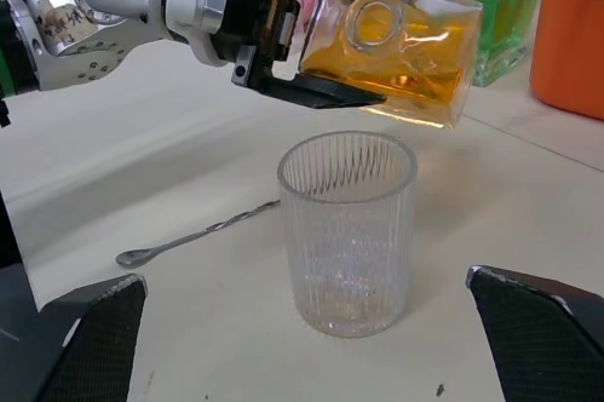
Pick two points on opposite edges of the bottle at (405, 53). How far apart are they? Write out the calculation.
True size ~ 9.1 cm
Endpoints: (310, 32), (473, 69)
Size in pixels = sqrt((473 - 310)**2 + (69 - 32)**2) = 167 px
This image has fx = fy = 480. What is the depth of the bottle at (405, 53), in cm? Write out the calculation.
Depth = focal length * true size / size in pixels = 480 * 9.1 / 167 = 26.2 cm
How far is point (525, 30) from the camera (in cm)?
48.8
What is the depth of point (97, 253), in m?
0.353
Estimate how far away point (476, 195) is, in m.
0.345
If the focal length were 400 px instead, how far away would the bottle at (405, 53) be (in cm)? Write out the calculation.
Depth = focal length * true size / size in pixels = 400 * 9.1 / 167 = 21.8 cm
